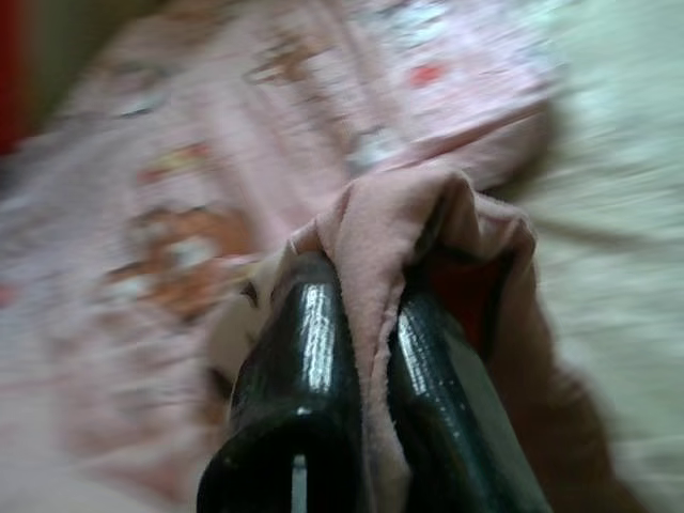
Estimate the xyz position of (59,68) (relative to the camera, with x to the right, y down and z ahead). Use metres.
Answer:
(-0.538, -0.352, 0.819)

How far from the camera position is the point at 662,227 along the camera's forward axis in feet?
1.290

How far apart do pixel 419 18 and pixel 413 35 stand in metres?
0.077

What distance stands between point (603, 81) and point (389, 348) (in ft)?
2.234

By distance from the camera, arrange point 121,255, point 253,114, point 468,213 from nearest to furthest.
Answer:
point 468,213 < point 121,255 < point 253,114

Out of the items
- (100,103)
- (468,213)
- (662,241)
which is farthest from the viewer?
(100,103)

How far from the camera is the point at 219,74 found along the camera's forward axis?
2.852 feet

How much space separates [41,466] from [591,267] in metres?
0.504

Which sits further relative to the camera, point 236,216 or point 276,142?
point 276,142

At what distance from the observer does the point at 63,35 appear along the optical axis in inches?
31.90

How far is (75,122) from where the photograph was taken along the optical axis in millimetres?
832

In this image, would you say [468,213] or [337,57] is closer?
[468,213]

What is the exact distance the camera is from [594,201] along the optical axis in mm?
435

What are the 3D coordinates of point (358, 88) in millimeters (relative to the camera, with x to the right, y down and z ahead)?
(32, -259, 673)

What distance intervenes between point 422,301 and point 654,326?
0.364m

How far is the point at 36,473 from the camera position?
34.7cm

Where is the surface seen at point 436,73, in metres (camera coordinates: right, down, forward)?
(0.159, -0.288, 0.684)

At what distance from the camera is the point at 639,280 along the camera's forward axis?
363 millimetres

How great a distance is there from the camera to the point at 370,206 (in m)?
0.077

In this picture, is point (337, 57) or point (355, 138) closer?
point (355, 138)

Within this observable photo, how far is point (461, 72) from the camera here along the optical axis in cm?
67.0

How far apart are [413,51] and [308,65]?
0.626 feet

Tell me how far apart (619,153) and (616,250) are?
15.3 cm
